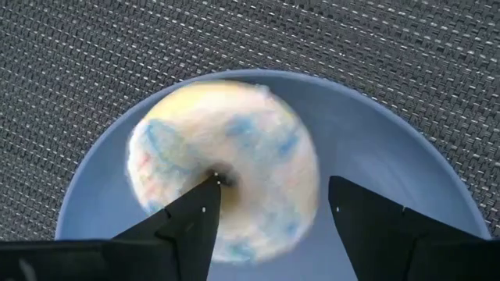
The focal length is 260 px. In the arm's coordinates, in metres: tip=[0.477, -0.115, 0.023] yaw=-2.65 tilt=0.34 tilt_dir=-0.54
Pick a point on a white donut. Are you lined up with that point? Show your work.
White donut: pixel (226, 159)
Where the gripper would land: (275, 185)
Error right in the picture ≈ -0.018 m
Error up in the picture ≈ 0.012 m
Picture right, in the arm's axes = (cos(yaw), sin(yaw)) = (cos(-2.65), sin(-2.65)) = (-0.882, -0.472)
Picture up, in the arm's axes = (-sin(yaw), cos(yaw)) = (0.472, -0.882)
Move = error right · picture right + error up · picture up = -0.018 · (-0.882, -0.472) + 0.012 · (0.472, -0.882) = (0.022, -0.002) m
New position = tip + move = (0.477, -0.115) + (0.022, -0.002) = (0.499, -0.117) m
Distance to move = √(0.022² + (-0.002)²) = 0.022 m
Lined up (within 0.02 m)? 0.022 ≥ 0.02, so no
